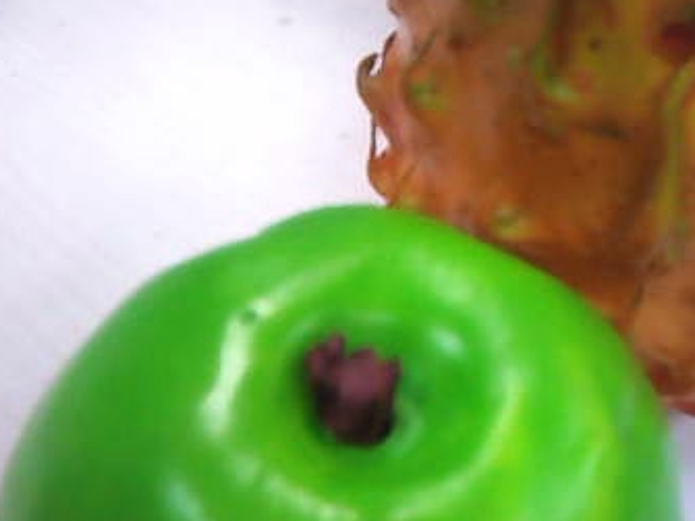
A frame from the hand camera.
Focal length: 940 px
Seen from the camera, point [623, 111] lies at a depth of 10.5 cm.
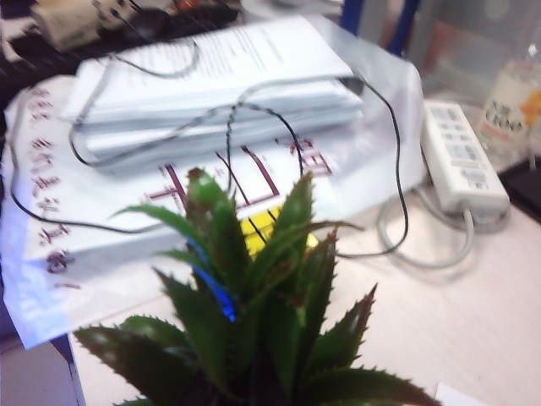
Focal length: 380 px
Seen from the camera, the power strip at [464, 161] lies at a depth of 41.2 cm.
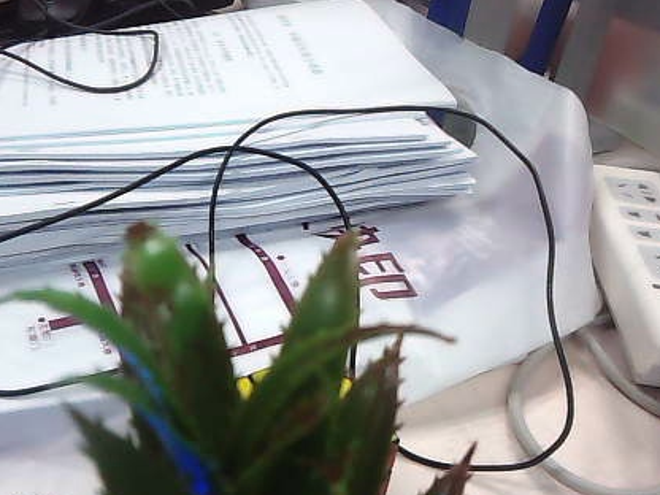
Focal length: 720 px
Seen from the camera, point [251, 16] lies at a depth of 56.2 cm.
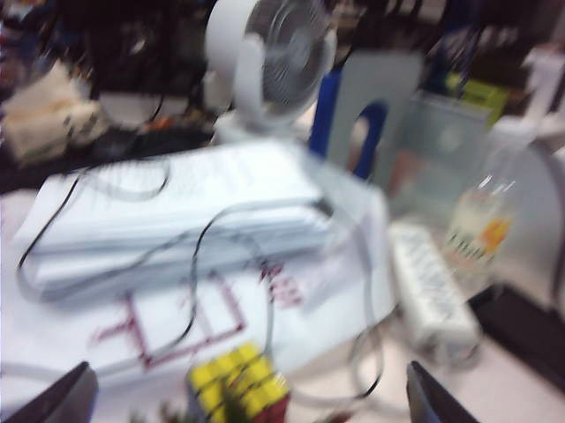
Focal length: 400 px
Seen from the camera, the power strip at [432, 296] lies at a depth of 42.1 cm.
